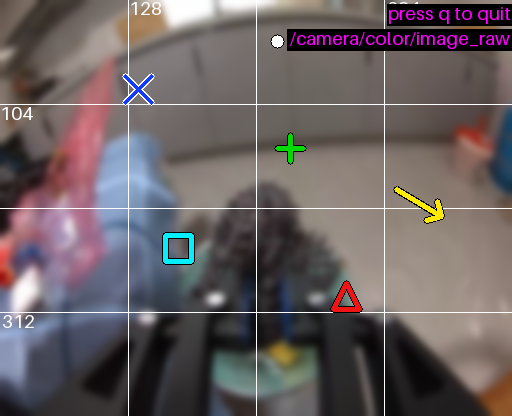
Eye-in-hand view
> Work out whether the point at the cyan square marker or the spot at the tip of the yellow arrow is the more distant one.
The spot at the tip of the yellow arrow.
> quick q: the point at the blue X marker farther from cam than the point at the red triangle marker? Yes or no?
Yes.
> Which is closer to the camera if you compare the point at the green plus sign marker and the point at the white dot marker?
The point at the white dot marker.
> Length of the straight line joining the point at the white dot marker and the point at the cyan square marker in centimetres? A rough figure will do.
97 cm.
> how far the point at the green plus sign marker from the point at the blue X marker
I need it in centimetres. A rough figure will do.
91 cm.
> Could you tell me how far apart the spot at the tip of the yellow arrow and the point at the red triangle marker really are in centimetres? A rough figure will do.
86 cm.
